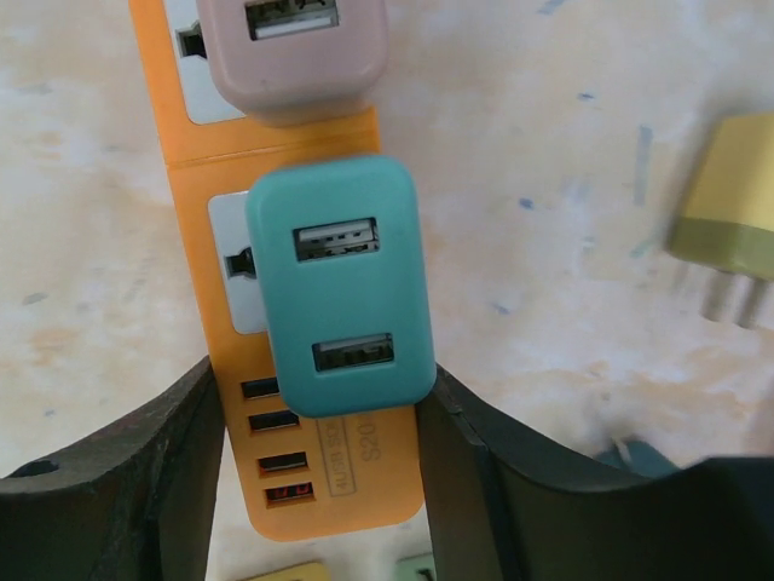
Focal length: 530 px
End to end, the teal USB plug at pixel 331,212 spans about 3.9 cm.
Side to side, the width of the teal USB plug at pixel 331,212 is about 2.4 cm.
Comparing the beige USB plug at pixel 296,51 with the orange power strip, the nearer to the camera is the beige USB plug.
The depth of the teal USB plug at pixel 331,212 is 7.5 cm.
